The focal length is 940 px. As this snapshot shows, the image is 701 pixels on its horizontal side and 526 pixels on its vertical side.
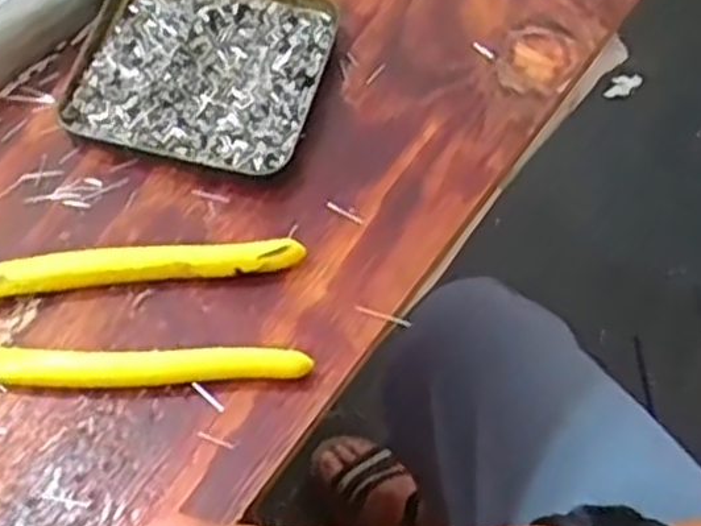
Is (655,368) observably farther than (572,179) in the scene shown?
No

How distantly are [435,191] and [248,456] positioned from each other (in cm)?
12.9

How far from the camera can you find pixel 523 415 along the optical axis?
561 mm

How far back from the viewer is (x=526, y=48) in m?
0.41

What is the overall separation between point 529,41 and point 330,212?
0.12 m

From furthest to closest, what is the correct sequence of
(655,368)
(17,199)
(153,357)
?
(655,368)
(17,199)
(153,357)

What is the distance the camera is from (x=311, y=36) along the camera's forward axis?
0.40 m

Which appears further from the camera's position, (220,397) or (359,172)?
(359,172)

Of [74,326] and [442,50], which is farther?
[442,50]

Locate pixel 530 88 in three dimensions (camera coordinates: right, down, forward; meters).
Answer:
(0.075, -0.072, 0.398)

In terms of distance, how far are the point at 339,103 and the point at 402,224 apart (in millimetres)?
61

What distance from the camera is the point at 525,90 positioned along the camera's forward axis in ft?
1.31

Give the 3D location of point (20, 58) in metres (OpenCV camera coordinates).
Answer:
(-0.135, -0.083, 0.387)

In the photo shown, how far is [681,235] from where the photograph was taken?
4.738 ft

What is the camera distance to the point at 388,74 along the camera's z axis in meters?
0.40

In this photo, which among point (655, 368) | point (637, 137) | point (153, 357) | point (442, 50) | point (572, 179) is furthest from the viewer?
point (572, 179)

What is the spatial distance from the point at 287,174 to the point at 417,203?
5.2cm

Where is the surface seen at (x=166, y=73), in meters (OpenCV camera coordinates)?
(-0.074, -0.076, 0.382)

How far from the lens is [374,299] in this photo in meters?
0.35

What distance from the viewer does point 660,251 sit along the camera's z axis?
1.48m

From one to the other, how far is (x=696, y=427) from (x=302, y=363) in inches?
35.59

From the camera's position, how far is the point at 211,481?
1.030 feet

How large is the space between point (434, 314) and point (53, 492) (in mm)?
316
